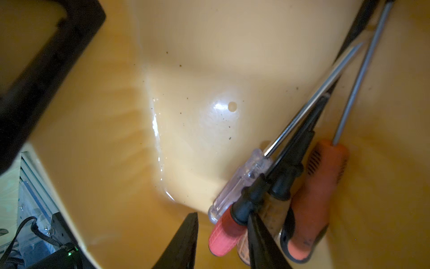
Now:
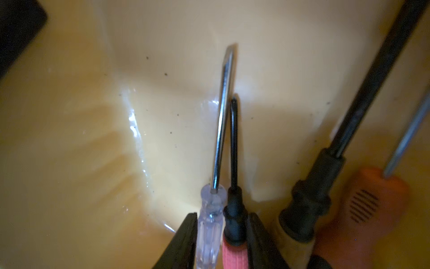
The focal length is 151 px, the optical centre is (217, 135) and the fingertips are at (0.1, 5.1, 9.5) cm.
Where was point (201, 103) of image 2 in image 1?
[207, 85]
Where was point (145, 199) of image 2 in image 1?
[155, 172]
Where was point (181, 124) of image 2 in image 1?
[190, 106]
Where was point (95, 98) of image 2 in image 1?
[124, 82]
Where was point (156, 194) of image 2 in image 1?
[164, 168]
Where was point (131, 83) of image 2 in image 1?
[153, 72]
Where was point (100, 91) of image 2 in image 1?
[129, 77]
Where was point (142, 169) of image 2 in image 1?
[154, 145]
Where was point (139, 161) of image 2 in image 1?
[153, 137]
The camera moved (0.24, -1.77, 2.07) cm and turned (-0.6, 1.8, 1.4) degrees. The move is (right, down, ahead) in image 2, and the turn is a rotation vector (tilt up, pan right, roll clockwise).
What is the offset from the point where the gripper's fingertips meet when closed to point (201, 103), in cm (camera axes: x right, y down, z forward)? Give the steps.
Same point in image 1: (207, 85)
Lens distortion: small, but non-square pixels can throw off triangulation
Depth by eye ≈ 8.8 cm
Right of the camera ≈ -0.9 cm
Down from the camera ≈ -1.7 cm
From the fingertips = (right, down, depth) − fingertips = (-0.9, -1.7, 8.8) − (0.1, 5.1, 9.5) = (-1.0, -6.8, -0.7) cm
Between the fingers? no
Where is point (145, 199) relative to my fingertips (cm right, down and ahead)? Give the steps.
Same point in image 1: (155, 172)
Lens distortion: small
With the camera's turn undone = (155, 172) rotated by (0.6, -1.8, -1.4) degrees = (150, 172)
Disparity in y = 172 − 199 = -27 px
Pixels from centre = 172 − 135 = 37 px
Depth = (focal length × move down − pixels from centre × move ahead) ÷ disparity = (151 × (-1.77) − 37 × 2.07) ÷ (-27) = (-267.27 − 76.59) ÷ (-27) = -343.86 ÷ (-27) = 12.7 cm
Right of the camera ≈ -6.0 cm
Down from the camera ≈ 5.0 cm
From the fingertips = (right, down, depth) − fingertips = (-6.0, 5.0, 12.7) − (0.1, 5.1, 9.5) = (-6.1, -0.1, 3.2) cm
Between the fingers? no
